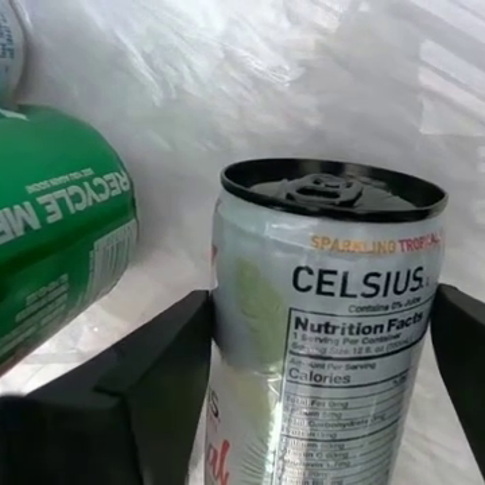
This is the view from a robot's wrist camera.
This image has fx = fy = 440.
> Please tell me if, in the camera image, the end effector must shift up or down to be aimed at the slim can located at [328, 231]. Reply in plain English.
Should be up.
